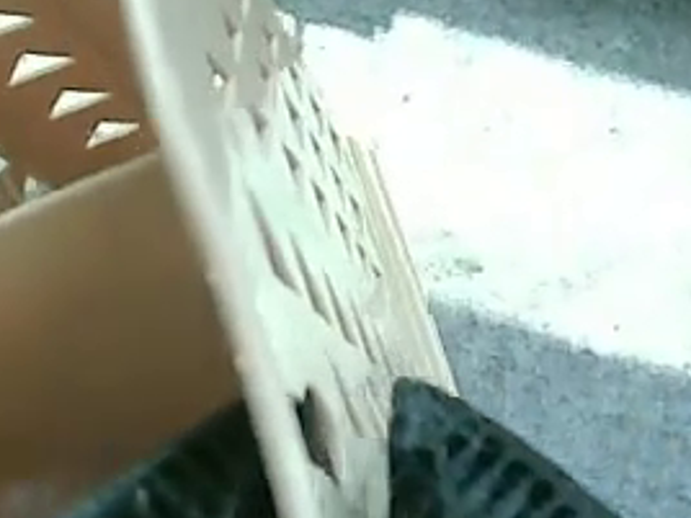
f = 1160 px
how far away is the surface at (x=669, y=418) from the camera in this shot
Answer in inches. Around 12 inches.
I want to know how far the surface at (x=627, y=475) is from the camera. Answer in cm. 29 centimeters or so.
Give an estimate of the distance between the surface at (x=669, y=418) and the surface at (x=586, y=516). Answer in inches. About 8 inches.
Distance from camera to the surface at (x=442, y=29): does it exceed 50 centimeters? No
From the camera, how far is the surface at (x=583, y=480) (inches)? About 11 inches from the camera.
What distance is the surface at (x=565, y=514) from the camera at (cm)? Depth: 11 centimeters.
